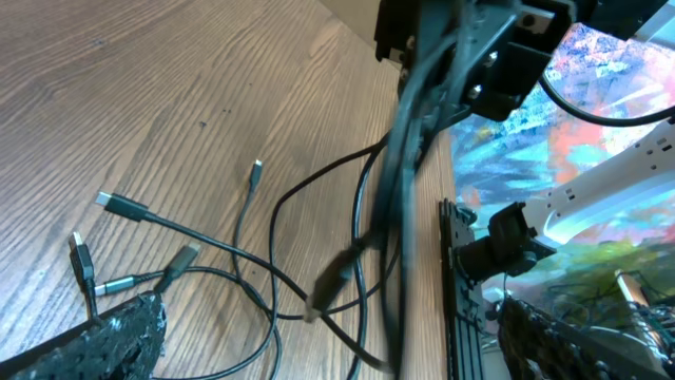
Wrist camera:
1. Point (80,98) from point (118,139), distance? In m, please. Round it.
~0.06 m
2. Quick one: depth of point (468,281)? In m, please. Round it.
~0.56 m
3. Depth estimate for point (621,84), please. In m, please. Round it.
~0.89 m
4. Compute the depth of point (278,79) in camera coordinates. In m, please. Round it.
~0.58 m
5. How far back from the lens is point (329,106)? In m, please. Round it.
~0.64 m
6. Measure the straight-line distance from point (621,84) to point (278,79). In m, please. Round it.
~0.90 m
